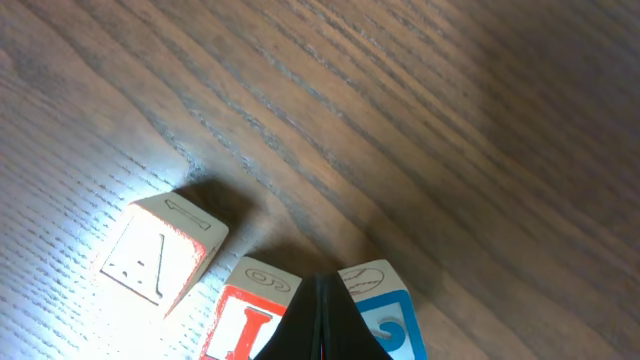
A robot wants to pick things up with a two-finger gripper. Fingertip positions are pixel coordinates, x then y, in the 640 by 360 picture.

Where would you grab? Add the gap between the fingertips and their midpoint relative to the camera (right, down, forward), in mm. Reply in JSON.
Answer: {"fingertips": [[150, 332], [206, 148]], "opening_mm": 78, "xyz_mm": [-55, 25, 127]}

